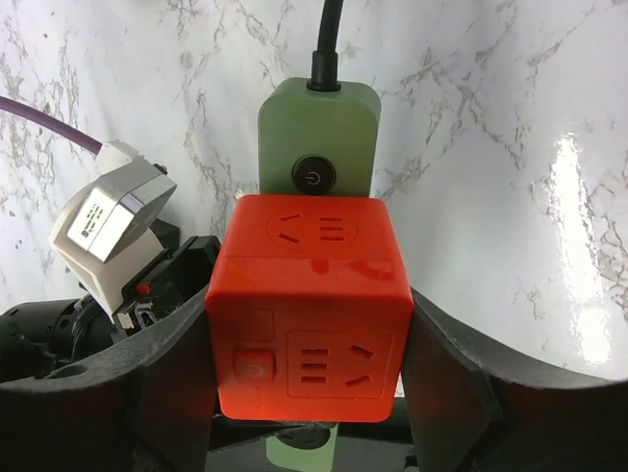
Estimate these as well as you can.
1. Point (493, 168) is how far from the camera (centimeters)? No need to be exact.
around 23 cm
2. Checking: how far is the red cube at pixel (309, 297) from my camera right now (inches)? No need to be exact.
around 4 in
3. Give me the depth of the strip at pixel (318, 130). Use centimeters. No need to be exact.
around 15 cm
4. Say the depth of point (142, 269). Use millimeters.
around 225 mm
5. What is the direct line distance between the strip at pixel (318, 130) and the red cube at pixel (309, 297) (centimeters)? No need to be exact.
around 7 cm
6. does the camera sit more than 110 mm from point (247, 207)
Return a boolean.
true
